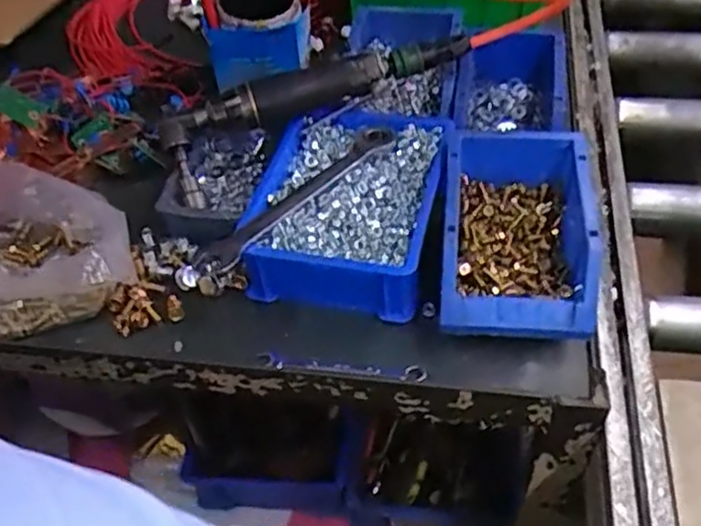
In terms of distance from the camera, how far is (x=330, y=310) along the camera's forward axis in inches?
22.52

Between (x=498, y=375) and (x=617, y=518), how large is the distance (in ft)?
0.421

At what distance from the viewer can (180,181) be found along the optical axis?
0.606m

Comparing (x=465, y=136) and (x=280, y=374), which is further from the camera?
(x=465, y=136)

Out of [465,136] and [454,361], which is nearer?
[454,361]

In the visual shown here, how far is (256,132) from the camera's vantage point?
651mm

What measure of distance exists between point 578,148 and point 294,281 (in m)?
0.254

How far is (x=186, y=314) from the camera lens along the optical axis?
58.2cm

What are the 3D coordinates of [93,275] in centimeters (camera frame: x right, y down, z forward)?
(-19.1, 1.0, 53.0)

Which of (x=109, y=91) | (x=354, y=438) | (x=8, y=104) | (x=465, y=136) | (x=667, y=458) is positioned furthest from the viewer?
(x=354, y=438)

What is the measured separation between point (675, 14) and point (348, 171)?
2.085ft

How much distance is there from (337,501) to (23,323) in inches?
16.21

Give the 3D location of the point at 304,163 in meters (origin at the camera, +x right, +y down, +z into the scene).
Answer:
(-0.040, -0.087, 0.628)

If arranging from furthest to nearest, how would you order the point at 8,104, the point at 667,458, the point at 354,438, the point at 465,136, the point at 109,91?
the point at 354,438 → the point at 109,91 → the point at 8,104 → the point at 465,136 → the point at 667,458

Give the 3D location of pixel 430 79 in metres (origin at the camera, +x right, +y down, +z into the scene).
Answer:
(0.079, -0.182, 0.709)

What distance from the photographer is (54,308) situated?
1.877 feet

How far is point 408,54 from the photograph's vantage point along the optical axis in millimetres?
621

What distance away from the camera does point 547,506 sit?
0.599m

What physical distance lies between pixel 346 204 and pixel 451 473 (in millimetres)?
416

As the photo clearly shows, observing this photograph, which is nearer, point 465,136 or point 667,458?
point 667,458

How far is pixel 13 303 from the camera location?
1.857ft

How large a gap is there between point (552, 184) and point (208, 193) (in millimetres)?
297

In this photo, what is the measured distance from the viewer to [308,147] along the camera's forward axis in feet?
2.076
